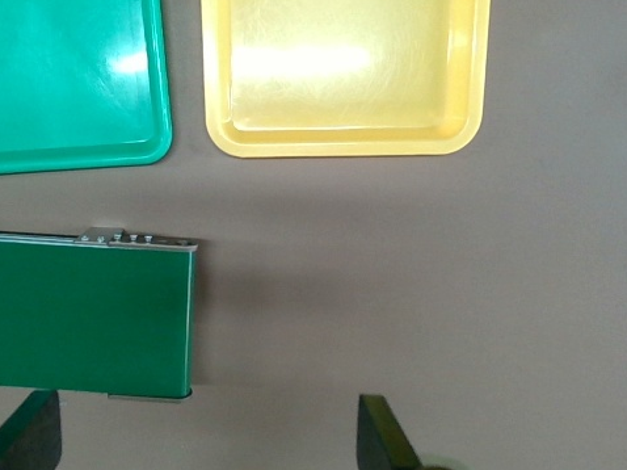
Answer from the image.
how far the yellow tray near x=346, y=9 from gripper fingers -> 433 millimetres
